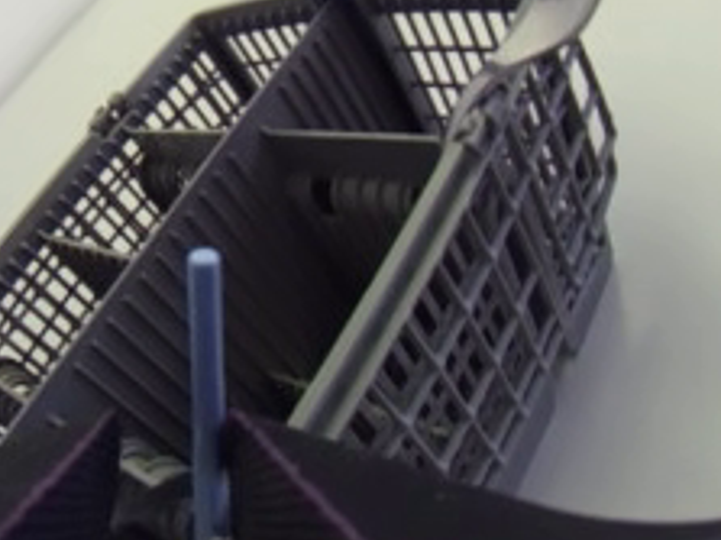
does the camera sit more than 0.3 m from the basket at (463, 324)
no

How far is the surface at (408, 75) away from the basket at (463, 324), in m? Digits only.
0.107

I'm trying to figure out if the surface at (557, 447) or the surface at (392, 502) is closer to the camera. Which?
surface at (392, 502)

